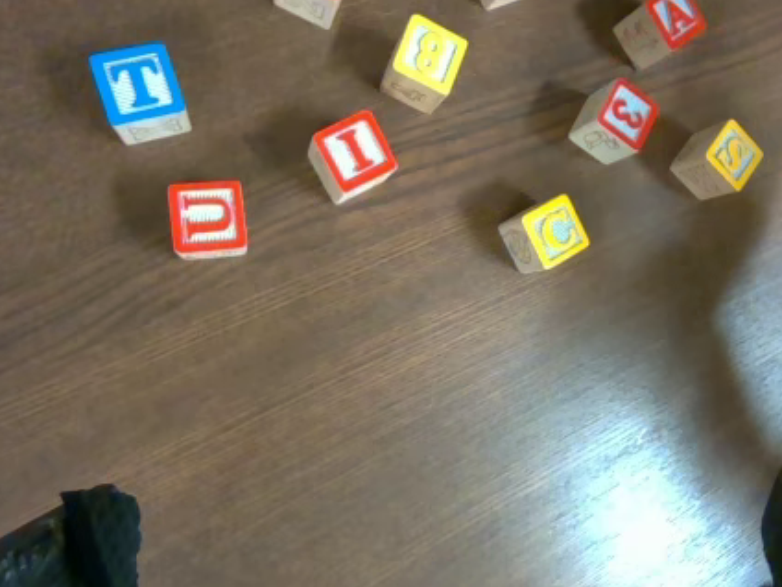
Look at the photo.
- Listing the block at pixel (133,72) and the cube at pixel (618,115) by position from left to right, someone accidentally reversed the order. Which ended up first, the block at pixel (133,72) or the cube at pixel (618,115)?
- The cube.
- Which side should I shove the cube at pixel (618,115) from, left or right, so it slides out of the frame across the more distant side edge?
- Right.
- Imagine wiping the image blank with a sideways stroke beginning at the left border. Does the block at pixel (133,72) vanish ahead of the centre point?
- Yes.
